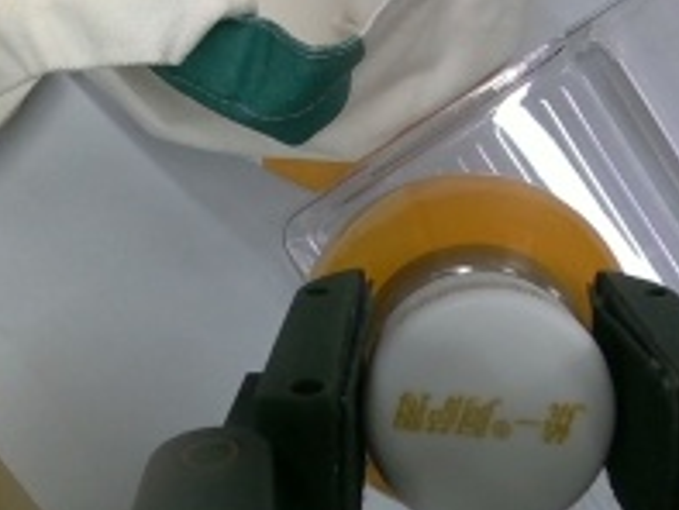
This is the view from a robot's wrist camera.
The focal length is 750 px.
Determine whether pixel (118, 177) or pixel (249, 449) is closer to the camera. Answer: pixel (249, 449)
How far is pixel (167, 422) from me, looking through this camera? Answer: 333 millimeters
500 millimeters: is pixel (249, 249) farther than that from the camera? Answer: no
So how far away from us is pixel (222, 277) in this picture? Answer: 328 millimeters
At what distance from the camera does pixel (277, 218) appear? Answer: 325 millimeters
